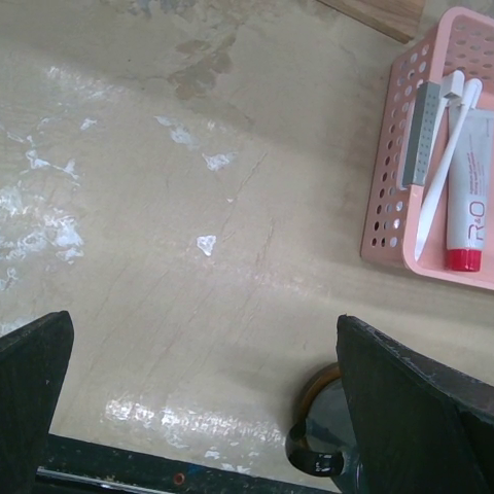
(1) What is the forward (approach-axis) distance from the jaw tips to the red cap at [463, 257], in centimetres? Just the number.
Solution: 18.5
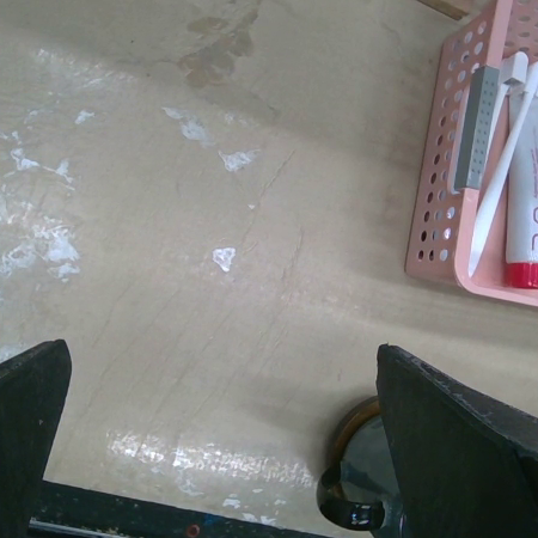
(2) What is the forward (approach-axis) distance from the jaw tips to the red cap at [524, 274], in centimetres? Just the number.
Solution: 18.5
